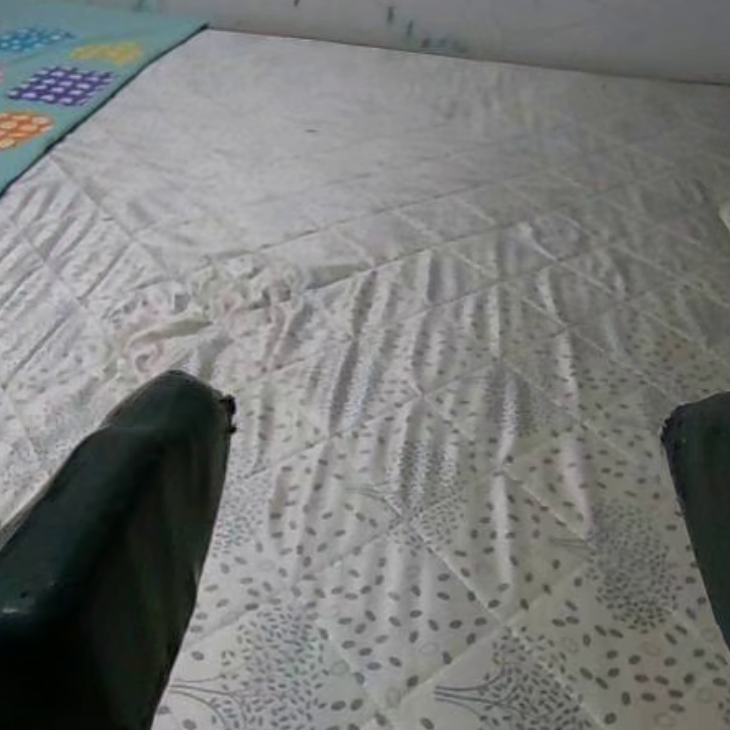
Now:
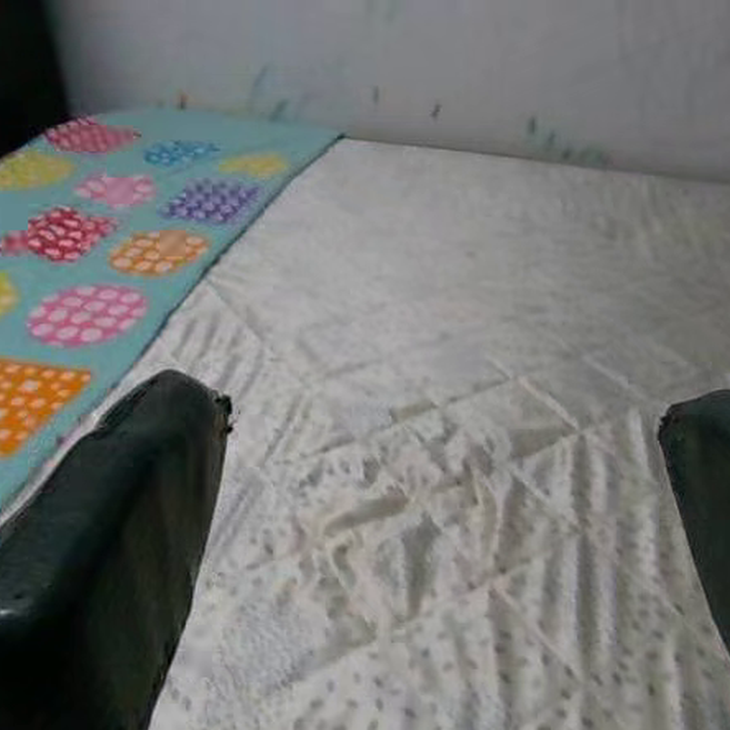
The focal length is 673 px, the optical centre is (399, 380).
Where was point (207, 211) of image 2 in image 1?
[57, 94]
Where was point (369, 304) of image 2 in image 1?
[204, 173]
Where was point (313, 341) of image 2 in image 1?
[145, 203]
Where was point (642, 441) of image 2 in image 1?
[427, 273]
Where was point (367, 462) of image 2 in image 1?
[179, 296]
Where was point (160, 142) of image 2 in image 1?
[13, 29]
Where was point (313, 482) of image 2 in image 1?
[127, 311]
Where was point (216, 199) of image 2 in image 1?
[66, 83]
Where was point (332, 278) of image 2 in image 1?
[174, 152]
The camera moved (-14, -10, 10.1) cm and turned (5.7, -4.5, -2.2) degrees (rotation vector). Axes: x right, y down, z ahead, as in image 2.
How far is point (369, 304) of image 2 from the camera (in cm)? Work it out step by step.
Same point in image 1: (204, 173)
Lens distortion: small
Without the rotation = (204, 173) rotated by (-5.7, 4.5, 2.2) degrees = (271, 242)
Shift in x = 271 − 369 = -98 px
Pixels from centre = 271 − 399 = -128 px
Depth = (focal length × move right − pixels from centre × move ahead) ÷ shift = (673 × (-14) − (-128) × 10.1) ÷ (-98) = (-9422 − (-1292.8)) ÷ (-98) = -8129.2 ÷ (-98) = 83.0 cm
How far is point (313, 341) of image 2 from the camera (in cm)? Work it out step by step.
Same point in image 1: (145, 203)
Lens distortion: small
Without the rotation = (145, 203) rotated by (-5.7, 4.5, 2.2) degrees = (214, 268)
Shift in x = 214 − 313 = -99 px
Pixels from centre = 214 − 399 = -185 px
Depth = (focal length × move right − pixels from centre × move ahead) ÷ shift = (673 × (-14) − (-185) × 10.1) ÷ (-99) = (-9422 − (-1868.5)) ÷ (-99) = -7553.5 ÷ (-99) = 76.3 cm
